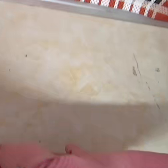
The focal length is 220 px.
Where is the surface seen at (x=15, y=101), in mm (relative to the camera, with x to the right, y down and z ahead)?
(-117, 28, 372)

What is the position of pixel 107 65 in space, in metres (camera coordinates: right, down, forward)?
(0.048, -0.041, 0.527)

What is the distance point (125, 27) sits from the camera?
2.047ft

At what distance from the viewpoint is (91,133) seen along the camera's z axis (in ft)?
1.403

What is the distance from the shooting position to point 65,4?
55.7 centimetres

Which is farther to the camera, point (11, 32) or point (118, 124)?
point (118, 124)

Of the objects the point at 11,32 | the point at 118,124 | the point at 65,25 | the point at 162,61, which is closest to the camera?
the point at 11,32

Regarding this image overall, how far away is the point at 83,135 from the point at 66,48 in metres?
0.175

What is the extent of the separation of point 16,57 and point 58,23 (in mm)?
145

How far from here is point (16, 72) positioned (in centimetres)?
39.5

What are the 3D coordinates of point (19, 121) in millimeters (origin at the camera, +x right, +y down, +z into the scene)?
(-108, 56, 362)

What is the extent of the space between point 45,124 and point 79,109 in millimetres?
78

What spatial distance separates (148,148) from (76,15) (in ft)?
1.011

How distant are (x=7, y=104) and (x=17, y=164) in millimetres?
204

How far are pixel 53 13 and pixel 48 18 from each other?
0.023 meters

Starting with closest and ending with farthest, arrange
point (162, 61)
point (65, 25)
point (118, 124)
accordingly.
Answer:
point (118, 124) < point (65, 25) < point (162, 61)

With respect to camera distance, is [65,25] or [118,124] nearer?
[118,124]

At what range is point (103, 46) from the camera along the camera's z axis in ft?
1.792

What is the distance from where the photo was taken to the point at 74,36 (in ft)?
1.681

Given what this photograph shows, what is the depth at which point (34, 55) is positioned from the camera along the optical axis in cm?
43.3

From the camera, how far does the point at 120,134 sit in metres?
0.461

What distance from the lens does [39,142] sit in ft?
1.206
